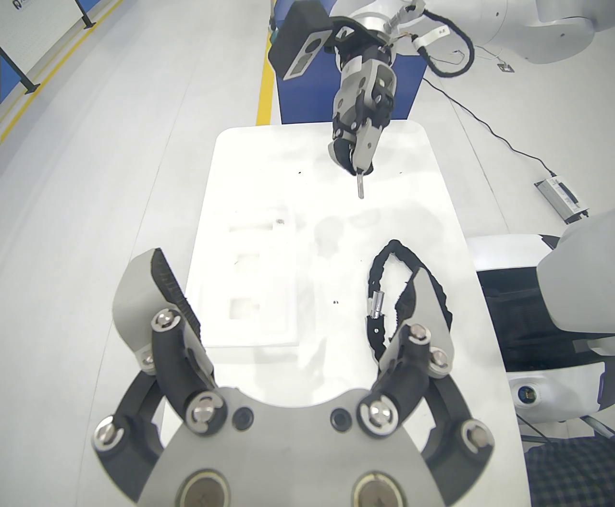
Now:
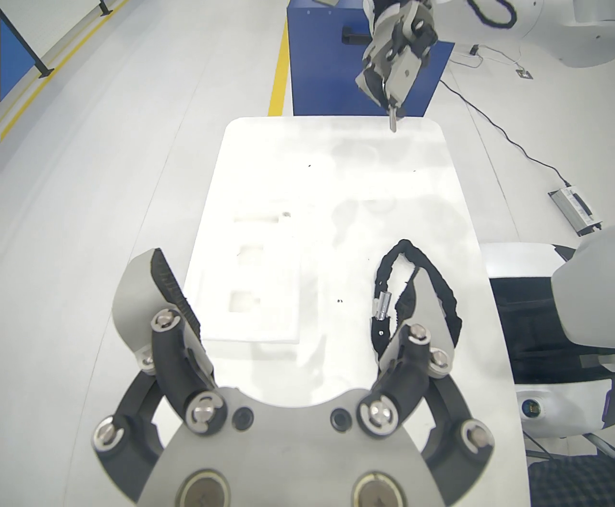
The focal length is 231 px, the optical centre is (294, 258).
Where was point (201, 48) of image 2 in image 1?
[186, 57]
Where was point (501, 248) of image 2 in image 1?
[490, 241]
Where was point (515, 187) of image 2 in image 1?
[502, 179]
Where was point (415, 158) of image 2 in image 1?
[401, 160]
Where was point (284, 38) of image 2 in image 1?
[268, 43]
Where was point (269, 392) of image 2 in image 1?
[273, 394]
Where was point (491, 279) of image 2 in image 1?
[478, 272]
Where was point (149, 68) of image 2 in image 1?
[136, 80]
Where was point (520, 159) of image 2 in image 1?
[505, 152]
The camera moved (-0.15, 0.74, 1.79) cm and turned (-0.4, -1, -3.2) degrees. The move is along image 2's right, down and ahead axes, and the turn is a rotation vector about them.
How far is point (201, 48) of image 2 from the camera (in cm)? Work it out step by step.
Match in image 1: (186, 57)
Lens distortion: too large to triangulate
Depth by eye ≈ 199.7 cm
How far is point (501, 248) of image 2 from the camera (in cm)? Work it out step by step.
Match in image 1: (490, 241)
Lens distortion: too large to triangulate
Depth by eye ≈ 72.0 cm
